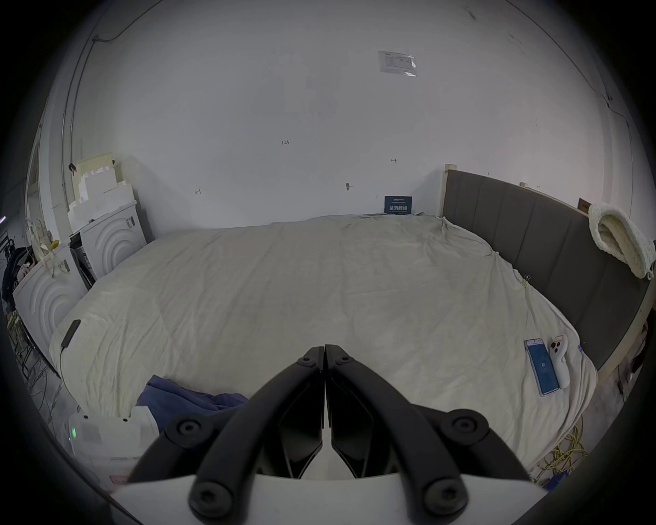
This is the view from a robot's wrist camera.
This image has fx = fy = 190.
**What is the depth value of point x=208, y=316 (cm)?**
~44.1 centimetres

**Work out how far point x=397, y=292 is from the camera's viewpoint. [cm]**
~49.0 centimetres

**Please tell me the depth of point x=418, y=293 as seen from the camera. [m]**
~0.475 metres

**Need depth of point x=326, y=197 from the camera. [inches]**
~43.5 inches

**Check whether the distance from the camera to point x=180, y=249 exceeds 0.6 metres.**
yes

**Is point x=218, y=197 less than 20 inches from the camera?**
no

